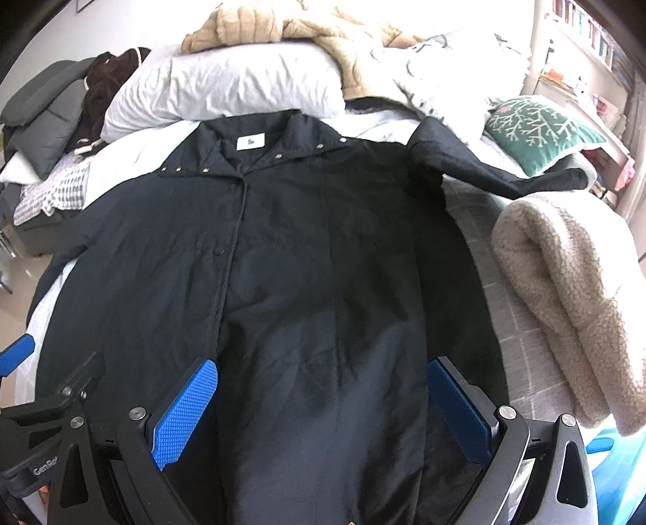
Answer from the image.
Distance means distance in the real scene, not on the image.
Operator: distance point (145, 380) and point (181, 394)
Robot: 0.182 metres
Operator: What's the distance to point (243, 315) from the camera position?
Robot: 0.235 metres
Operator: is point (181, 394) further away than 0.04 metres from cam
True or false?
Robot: True
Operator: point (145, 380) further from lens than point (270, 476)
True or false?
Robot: True
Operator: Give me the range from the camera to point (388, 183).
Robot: 0.349 metres
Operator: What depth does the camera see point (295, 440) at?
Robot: 0.148 metres
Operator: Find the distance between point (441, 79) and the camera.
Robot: 0.490 metres
